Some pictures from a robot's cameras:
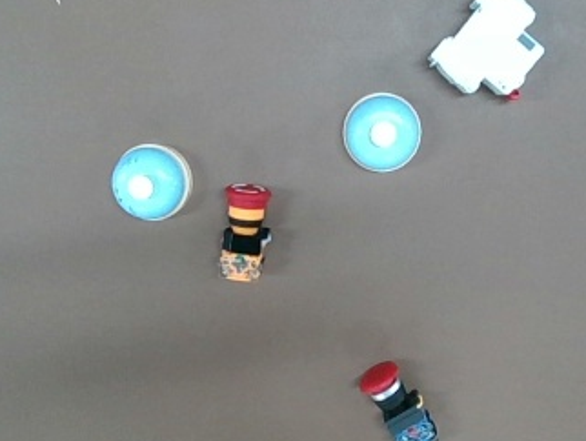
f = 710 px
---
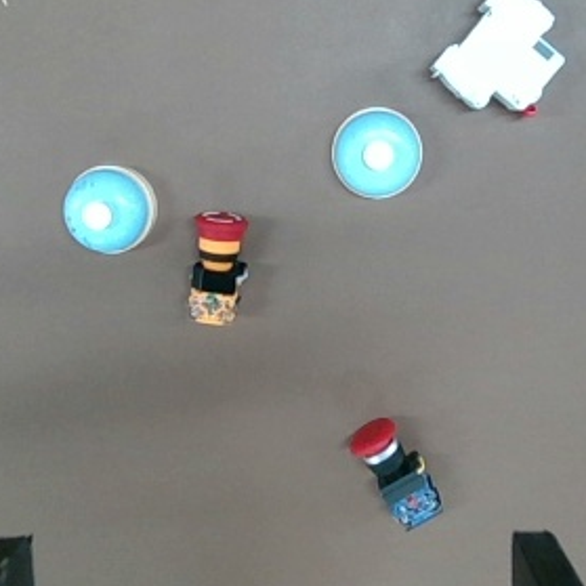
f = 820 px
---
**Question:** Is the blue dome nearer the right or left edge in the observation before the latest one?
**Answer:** right

